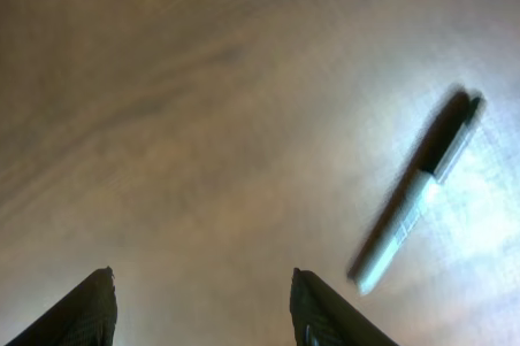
### How far does the TCP still need to travel forward to reach the level of the marker at (444, 140)? Roughly is fine. Tell me briefly.
0.13 m or so.

### Q: lateral offset of the marker at (444, 140) from the end effector's fingertips. Roughly is fine. Tell me briefly.
It comes to 0.14 m to the right.

